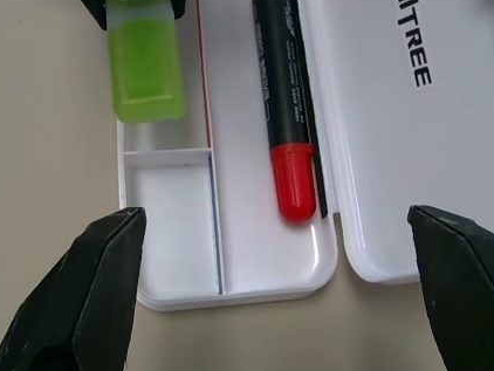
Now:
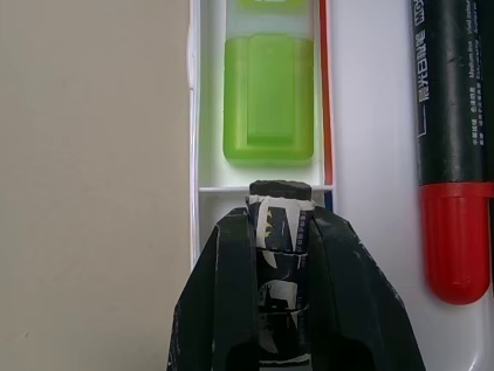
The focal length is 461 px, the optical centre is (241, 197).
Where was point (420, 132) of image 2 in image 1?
[267, 118]
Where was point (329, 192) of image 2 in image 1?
[209, 153]
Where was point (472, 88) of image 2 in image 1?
[293, 89]
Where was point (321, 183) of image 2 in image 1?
[204, 147]
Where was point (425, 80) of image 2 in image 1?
[267, 87]
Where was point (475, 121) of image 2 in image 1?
[297, 108]
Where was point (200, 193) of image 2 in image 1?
[126, 160]
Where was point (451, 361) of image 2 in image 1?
[300, 263]
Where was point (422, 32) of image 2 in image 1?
[263, 60]
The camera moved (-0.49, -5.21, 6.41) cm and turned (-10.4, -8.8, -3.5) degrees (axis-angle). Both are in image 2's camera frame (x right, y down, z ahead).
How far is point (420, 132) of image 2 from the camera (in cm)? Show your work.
In image 1: (267, 118)
Lens distortion: small
Corrected for the turn = (267, 118) rotated by (10.4, 8.8, 3.5) degrees = (350, 29)
Shift in y = 29 - 132 = -103 px
Pixels from centre = 29 - 197 = -168 px
Depth = (focal length * move down - pixels from centre * move ahead) / shift = (461 * (-5.21) - (-168) * 6.41) / (-103) = (-2401.81 - (-1076.88)) / (-103) = -1324.93 / (-103) = 12.9 cm
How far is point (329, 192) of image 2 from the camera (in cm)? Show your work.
In image 1: (209, 153)
Lens distortion: small
Corrected for the turn = (209, 153) rotated by (10.4, 8.8, 3.5) degrees = (286, 66)
Shift in y = 66 - 192 = -126 px
Pixels from centre = 66 - 197 = -131 px
Depth = (focal length * move down - pixels from centre * move ahead) / shift = (461 * (-5.21) - (-131) * 6.41) / (-126) = (-2401.81 - (-839.71)) / (-126) = -1562.1 / (-126) = 12.4 cm
